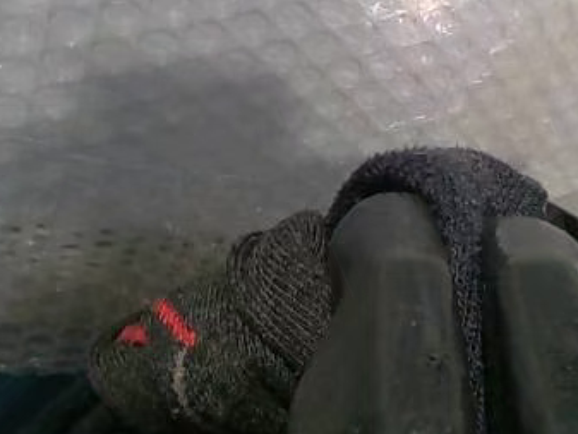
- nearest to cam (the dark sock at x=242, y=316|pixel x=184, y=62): the dark sock at x=242, y=316
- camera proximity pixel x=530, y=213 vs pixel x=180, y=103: pixel x=530, y=213
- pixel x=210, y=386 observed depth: 113 mm
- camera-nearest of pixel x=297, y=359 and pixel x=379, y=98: pixel x=297, y=359
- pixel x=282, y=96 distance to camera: 161 mm
